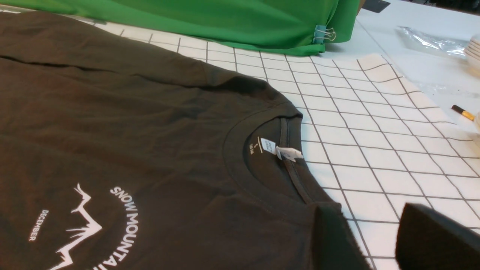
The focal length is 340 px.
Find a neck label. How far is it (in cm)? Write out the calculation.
Location: (287, 151)
Edges: (261, 145), (300, 158)
Span in pixels = sqrt((300 - 261)^2 + (158 - 145)^2) = 41 px
Real span: about 4.7 cm
Distance from the camera = focal length * real span / span in pixels = 340 * 4.7 / 41 = 39.0 cm
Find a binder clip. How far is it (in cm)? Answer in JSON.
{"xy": [324, 35], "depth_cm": 66.7}
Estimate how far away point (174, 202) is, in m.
0.315
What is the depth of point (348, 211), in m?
0.347
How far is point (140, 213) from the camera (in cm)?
30.1
